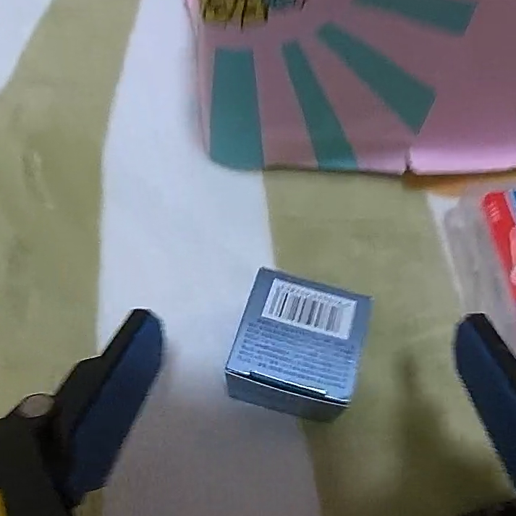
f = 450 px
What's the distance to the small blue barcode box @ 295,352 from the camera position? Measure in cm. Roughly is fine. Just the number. 12
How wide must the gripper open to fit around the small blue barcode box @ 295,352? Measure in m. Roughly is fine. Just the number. 0.04
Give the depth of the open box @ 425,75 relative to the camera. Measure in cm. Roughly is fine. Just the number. 15
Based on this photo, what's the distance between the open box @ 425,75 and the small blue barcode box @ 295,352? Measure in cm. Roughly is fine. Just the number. 10
